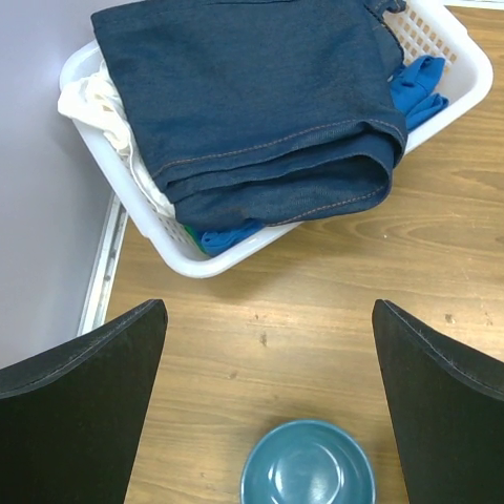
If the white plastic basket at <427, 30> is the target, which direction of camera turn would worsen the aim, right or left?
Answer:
Left.
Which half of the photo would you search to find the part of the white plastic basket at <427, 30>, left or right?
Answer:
Right.
